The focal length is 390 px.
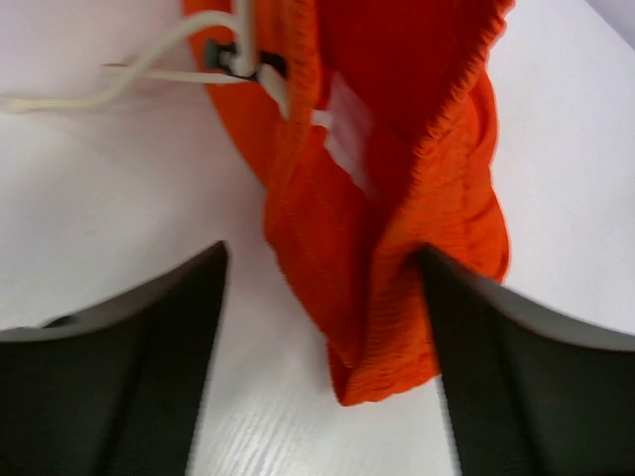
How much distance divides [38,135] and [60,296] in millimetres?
86

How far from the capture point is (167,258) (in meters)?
0.21

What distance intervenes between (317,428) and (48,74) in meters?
0.24

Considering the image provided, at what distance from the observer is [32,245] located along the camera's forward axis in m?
0.19

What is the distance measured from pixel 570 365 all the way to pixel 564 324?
16 millimetres

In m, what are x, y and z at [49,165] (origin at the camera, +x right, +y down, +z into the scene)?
(-0.141, -0.038, 0.203)

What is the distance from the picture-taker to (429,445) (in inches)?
9.37

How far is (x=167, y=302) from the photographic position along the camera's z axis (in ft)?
0.31

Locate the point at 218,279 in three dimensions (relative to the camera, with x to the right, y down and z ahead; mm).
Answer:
(-35, 14, 134)

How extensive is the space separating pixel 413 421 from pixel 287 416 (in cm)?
8.1

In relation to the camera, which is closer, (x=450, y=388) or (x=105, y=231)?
(x=450, y=388)

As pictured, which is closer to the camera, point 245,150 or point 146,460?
point 146,460

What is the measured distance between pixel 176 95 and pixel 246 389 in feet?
0.58

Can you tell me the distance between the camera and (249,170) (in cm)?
24.0

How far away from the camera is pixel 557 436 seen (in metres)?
0.07

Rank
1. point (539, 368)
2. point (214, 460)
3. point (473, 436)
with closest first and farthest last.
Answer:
1. point (539, 368)
2. point (473, 436)
3. point (214, 460)

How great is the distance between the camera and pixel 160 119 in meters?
0.23

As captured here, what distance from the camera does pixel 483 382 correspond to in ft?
0.30

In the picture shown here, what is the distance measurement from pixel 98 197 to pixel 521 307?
8.12 inches

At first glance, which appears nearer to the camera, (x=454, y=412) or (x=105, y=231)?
(x=454, y=412)

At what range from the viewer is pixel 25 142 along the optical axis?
20.1 cm

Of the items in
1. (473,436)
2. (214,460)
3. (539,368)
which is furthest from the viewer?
(214,460)

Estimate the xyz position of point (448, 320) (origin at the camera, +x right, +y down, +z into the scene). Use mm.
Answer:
(38, 24, 115)
